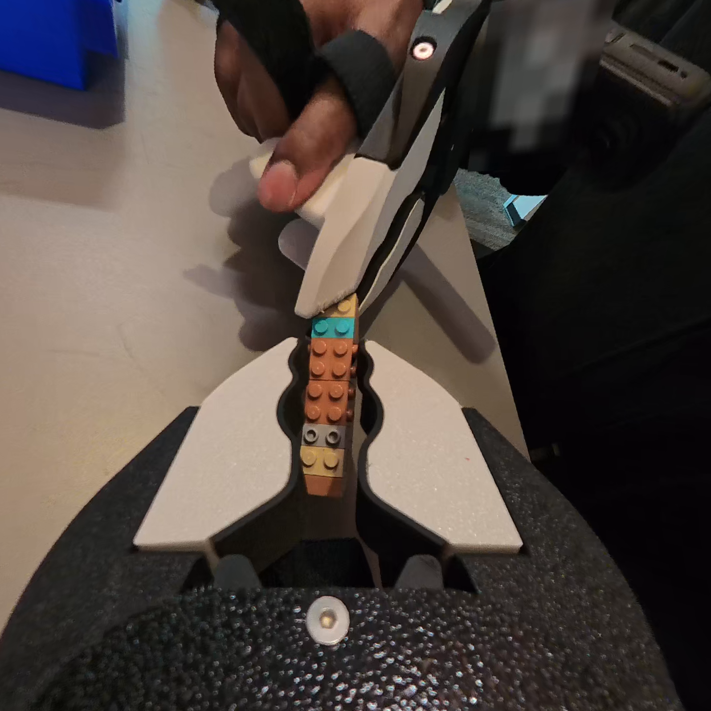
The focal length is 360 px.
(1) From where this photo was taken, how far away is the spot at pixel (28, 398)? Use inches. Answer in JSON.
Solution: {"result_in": 5.0}
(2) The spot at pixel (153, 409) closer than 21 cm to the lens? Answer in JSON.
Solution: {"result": true}
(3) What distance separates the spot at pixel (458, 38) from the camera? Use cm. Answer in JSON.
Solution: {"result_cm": 12.6}
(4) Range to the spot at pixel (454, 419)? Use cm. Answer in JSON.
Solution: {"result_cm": 9.0}
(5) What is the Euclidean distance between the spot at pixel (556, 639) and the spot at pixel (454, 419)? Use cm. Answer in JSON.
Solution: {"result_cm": 4.7}
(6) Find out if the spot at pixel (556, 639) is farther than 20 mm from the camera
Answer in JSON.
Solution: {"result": true}
